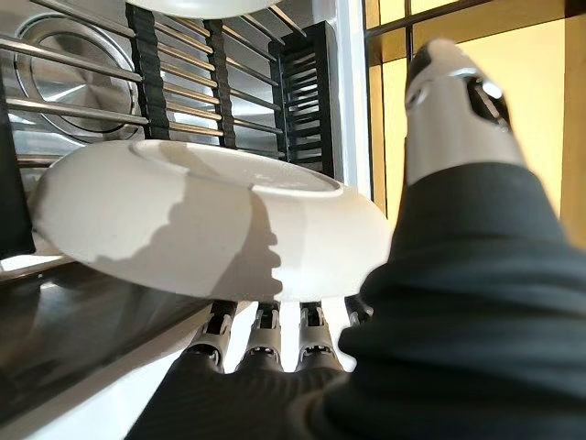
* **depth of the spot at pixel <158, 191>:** 3.3 in.
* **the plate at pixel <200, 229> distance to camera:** 3.3 in.
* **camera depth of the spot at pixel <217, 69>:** 10.3 in.
